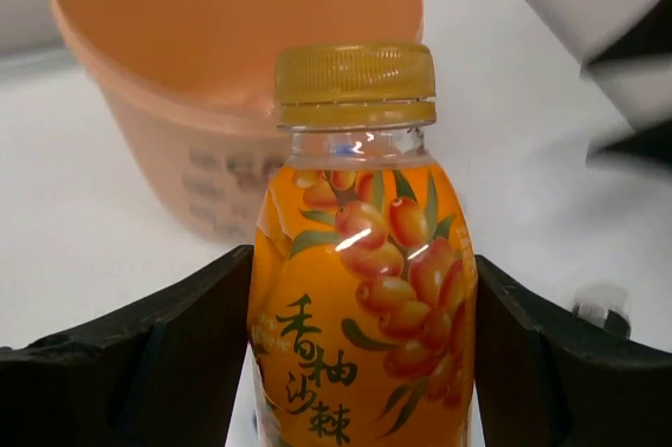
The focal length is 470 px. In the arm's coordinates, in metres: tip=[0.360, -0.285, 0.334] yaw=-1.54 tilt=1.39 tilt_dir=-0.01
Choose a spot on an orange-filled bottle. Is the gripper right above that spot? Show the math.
Orange-filled bottle: pixel (363, 291)
Spot straight below the gripper: (359, 262)
Offset right in the picture ≈ -0.007 m
Offset up in the picture ≈ -0.025 m
Picture right, in the arm's axes = (cos(yaw), sin(yaw)) = (cos(-1.54), sin(-1.54)) = (0.031, -1.000)
Picture up, in the arm's axes = (-sin(yaw), cos(yaw)) = (1.000, 0.031)
Move = offset right × picture right + offset up × picture up = -0.007 × (0.031, -1.000) + (-0.025) × (1.000, 0.031) = (-0.025, 0.006) m
Goal = tip + move = (0.360, -0.285) + (-0.025, 0.006) = (0.335, -0.279) m
Length of the move = √((-0.025)² + 0.006²) = 0.026 m
Lined up (within 0.02 m)? 0.026 ≥ 0.02, so no
